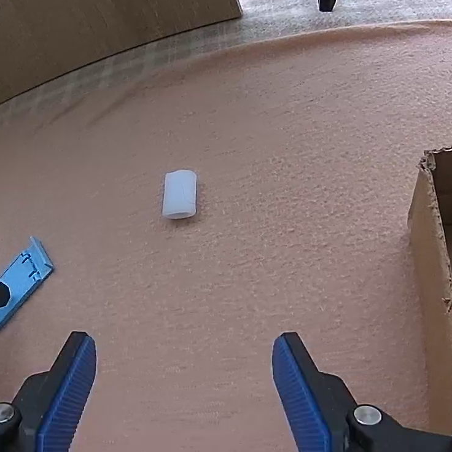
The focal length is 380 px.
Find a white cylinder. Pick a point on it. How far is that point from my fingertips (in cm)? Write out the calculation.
Where the fingertips would meet: pixel (185, 346), depth ≈ 12.9 cm
White cylinder: pixel (179, 195), depth ≈ 23.5 cm
Forward = object depth - fingertip depth = 23.5 - 12.9 = 10.6 cm
Right of the fingertips ≈ -0.3 cm
Down from the fingertips ≈ -6.5 cm
Straight-line distance = sqrt(forward^2 + right^2 + down^2) = sqrt(10.6^2 + (-0.3)^2 + (-6.5)^2) = 12.4 cm
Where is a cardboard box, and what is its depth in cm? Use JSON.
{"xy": [430, 234], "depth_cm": 12.5}
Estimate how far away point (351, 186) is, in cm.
20.2
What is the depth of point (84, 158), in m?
0.30
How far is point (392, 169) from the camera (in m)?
0.19
